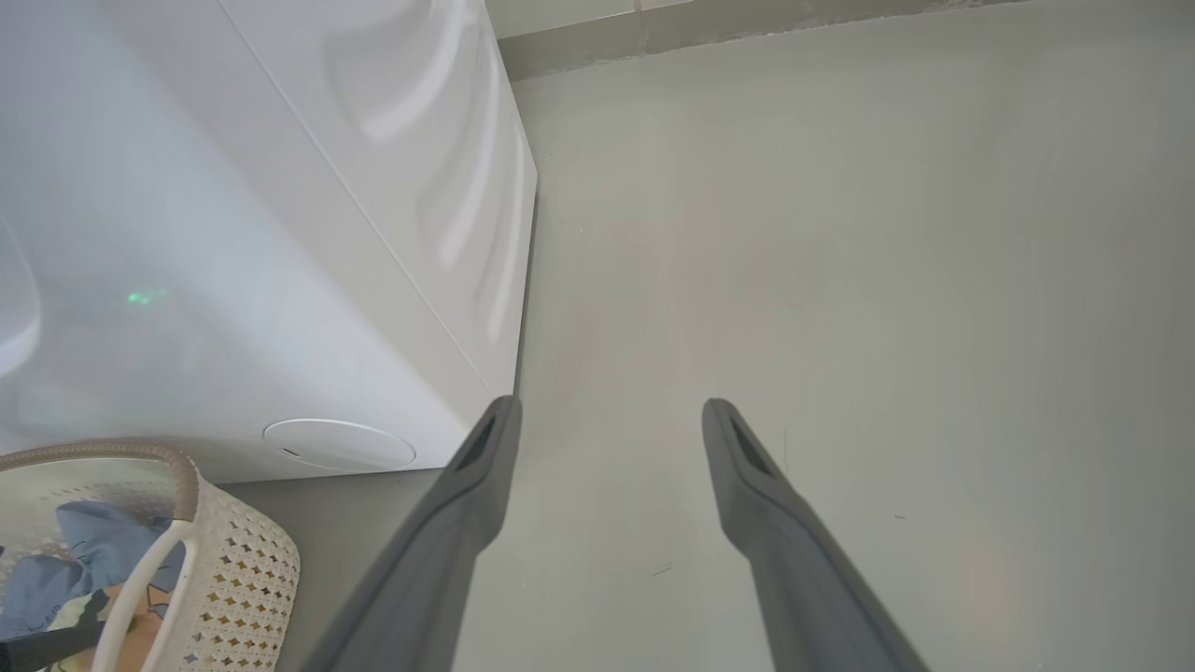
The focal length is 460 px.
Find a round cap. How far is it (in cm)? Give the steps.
Position in the image: (338, 445)
Edge pixels: (263, 434), (414, 456)
Span in pixels = √((414 − 263)² + (456 − 434)²) = 153 px
Real span ≈ 10.3 cm
Depth = focal length × real span ÷ span in pixels = 460 × 10.3 ÷ 153 = 31.0 cm
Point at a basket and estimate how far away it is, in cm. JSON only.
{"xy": [244, 561], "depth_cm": 30.9}
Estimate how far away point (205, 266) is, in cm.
18.3
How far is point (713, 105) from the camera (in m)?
0.663
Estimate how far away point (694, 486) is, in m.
0.349
